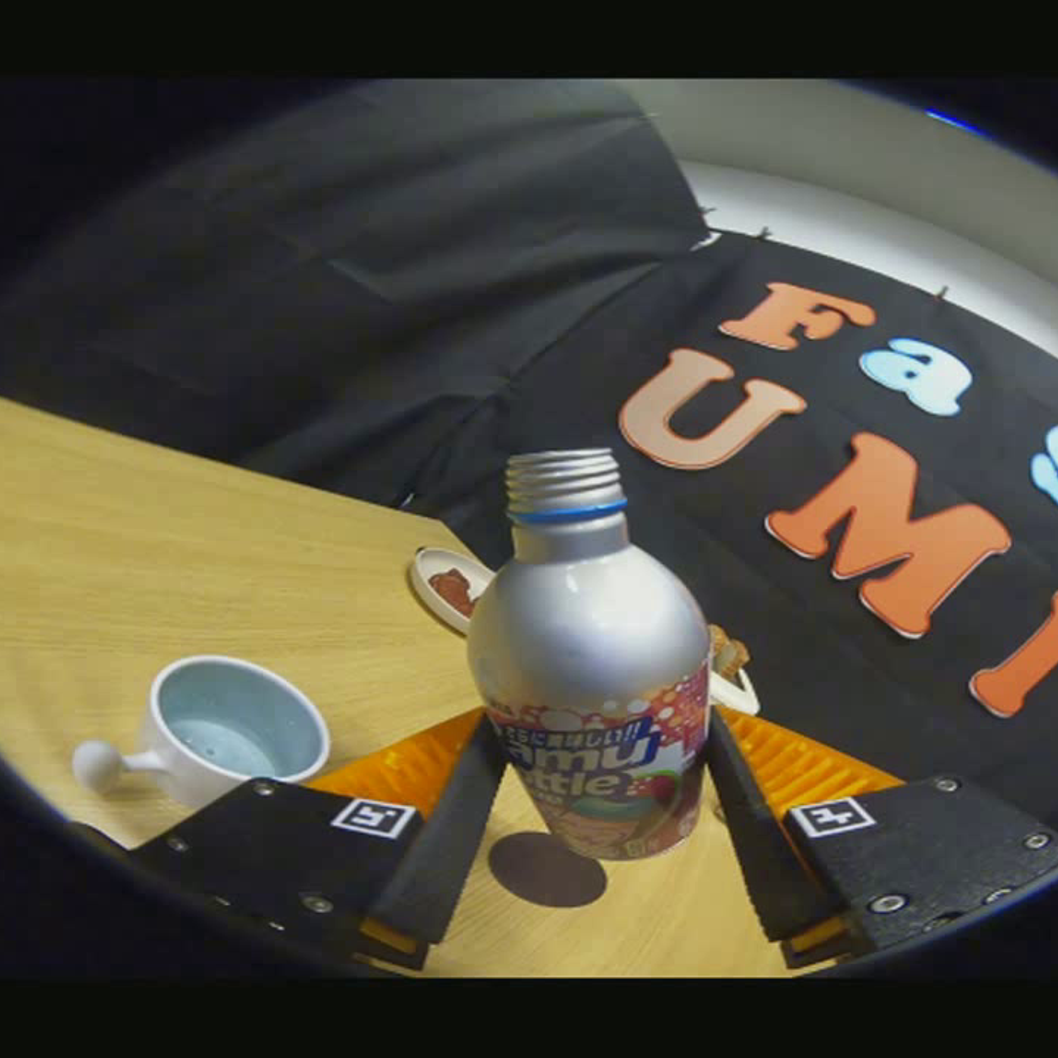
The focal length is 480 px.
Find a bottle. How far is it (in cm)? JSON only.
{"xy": [589, 637], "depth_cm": 10.1}
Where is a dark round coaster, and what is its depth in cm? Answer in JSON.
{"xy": [544, 872], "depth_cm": 29.5}
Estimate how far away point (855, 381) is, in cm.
77.4
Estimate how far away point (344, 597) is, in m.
0.447
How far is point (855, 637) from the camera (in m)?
0.692
